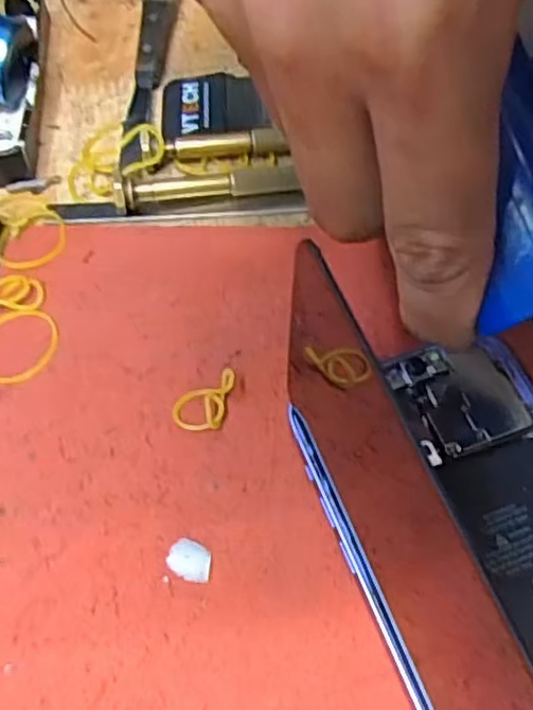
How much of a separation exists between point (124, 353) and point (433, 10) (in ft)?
0.476

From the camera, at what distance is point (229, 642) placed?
0.174 metres

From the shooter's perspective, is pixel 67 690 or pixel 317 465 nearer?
pixel 67 690

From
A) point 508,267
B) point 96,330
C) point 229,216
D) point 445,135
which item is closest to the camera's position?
point 445,135

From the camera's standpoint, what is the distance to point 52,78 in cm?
31.3

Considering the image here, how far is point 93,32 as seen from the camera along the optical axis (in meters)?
0.330

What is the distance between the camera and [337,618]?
17.8 centimetres

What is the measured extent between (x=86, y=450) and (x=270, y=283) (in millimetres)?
83

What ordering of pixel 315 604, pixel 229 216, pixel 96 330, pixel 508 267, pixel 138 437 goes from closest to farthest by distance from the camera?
1. pixel 508 267
2. pixel 315 604
3. pixel 138 437
4. pixel 96 330
5. pixel 229 216

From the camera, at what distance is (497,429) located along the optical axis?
199 millimetres

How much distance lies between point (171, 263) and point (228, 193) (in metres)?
0.037

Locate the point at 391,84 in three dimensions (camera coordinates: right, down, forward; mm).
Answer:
(21, -44, 123)

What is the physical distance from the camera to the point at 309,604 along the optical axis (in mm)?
180

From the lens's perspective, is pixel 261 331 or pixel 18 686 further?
pixel 261 331

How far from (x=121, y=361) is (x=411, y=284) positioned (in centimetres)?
10.6

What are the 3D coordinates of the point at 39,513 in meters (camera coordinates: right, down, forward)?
(-0.065, 0.046, 0.197)

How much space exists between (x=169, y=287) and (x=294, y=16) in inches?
4.96

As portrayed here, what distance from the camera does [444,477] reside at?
0.192 metres

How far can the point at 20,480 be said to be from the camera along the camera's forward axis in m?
0.203

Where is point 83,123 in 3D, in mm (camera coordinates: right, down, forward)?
(-73, -91, 298)

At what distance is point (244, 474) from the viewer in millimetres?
202

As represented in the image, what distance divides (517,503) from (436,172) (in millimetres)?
99

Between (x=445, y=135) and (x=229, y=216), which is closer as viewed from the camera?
(x=445, y=135)
